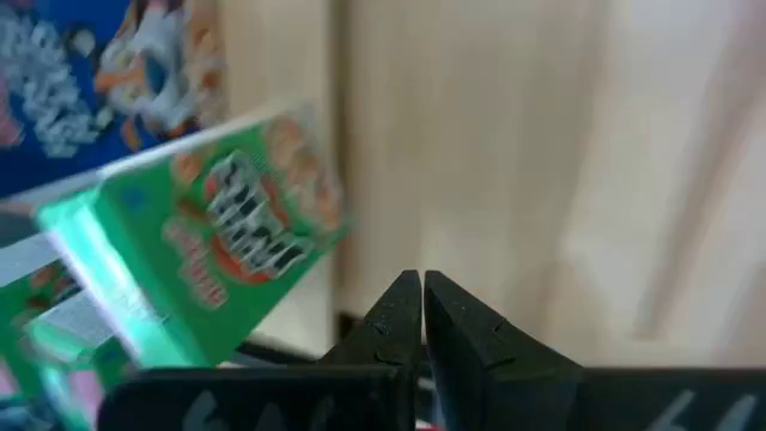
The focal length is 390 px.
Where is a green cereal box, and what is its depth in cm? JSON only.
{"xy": [206, 222], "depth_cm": 14.6}
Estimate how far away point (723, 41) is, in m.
0.17
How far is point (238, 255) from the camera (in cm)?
15.7
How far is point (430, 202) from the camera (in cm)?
26.2
